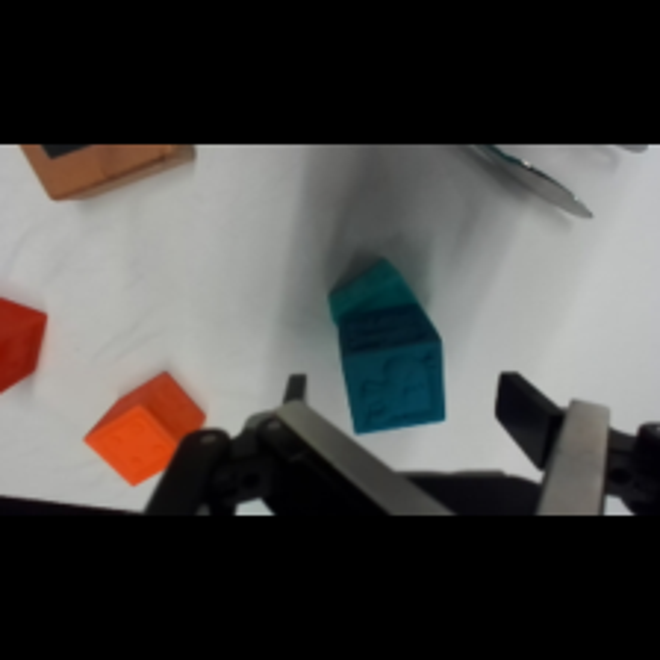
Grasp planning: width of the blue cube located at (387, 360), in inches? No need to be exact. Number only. 2
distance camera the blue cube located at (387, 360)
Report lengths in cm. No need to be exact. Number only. 19
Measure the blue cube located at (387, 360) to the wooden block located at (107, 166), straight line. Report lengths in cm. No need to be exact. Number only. 20
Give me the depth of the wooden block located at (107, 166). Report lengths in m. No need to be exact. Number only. 0.22
